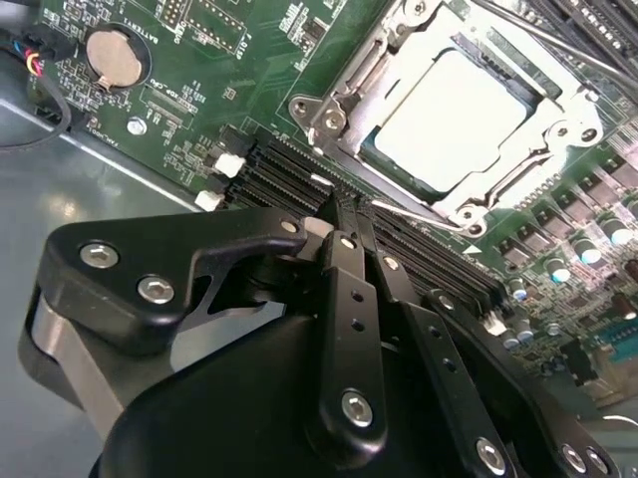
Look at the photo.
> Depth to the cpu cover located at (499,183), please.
Roughly 15.8 cm.
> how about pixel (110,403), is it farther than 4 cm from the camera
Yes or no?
yes
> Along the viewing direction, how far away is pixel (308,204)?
It's roughly 17.7 cm from the lens.
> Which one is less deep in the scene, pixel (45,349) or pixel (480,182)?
The nearer one is pixel (45,349).
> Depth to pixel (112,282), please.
It's roughly 6.7 cm from the lens.
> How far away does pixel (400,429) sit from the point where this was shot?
The camera is 7.0 cm from pixel (400,429).
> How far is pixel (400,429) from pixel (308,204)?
That's roughly 11.8 cm.
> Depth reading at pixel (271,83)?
I'd say 14.8 cm.
